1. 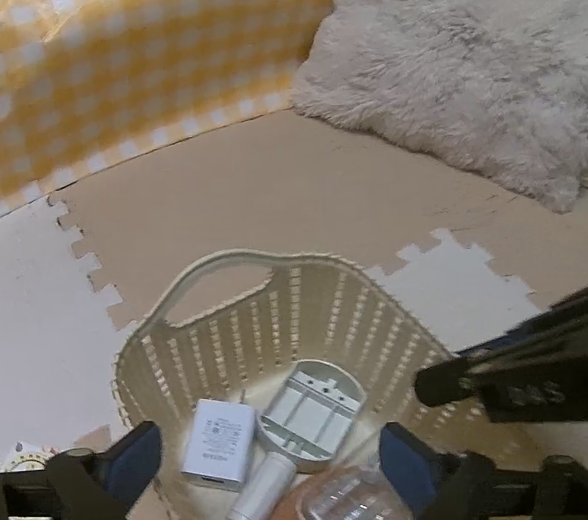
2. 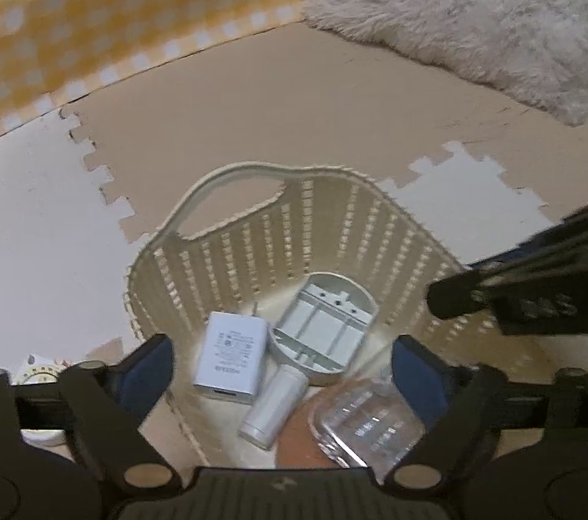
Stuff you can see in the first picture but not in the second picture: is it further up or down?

up

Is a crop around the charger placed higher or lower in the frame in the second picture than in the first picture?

higher

